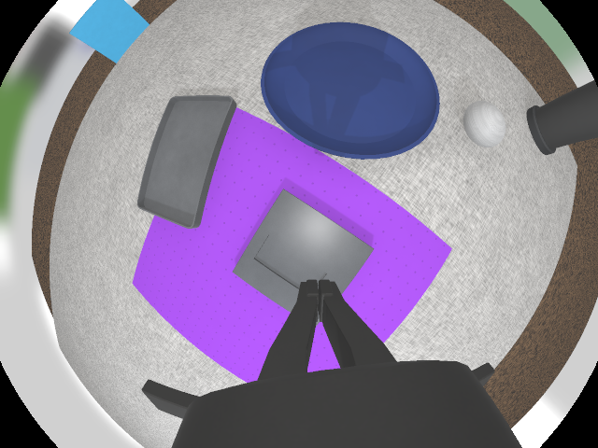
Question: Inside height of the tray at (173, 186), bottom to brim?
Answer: About 1.2 centimeters

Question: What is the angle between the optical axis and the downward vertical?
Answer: About 7 deg

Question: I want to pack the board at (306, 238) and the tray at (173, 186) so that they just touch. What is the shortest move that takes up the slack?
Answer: About 6.5 centimeters

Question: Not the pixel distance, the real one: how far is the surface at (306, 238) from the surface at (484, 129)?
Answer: About 22.8 centimeters

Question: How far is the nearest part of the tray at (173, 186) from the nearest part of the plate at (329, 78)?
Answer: About 3.9 centimeters

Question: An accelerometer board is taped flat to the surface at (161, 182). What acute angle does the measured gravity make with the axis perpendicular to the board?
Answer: About 0 deg

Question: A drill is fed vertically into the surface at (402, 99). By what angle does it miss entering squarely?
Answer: About 0 deg

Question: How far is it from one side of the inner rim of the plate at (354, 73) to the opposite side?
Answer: About 19.1 centimeters

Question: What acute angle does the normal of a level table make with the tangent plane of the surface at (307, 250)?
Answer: About 90 deg

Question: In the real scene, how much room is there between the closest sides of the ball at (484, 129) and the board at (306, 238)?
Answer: About 17.6 centimeters

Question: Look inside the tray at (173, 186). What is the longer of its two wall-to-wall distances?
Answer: About 15.7 centimeters

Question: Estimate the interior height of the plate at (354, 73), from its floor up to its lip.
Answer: About 1.9 centimeters

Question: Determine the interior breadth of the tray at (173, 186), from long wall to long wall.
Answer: About 10.6 centimeters

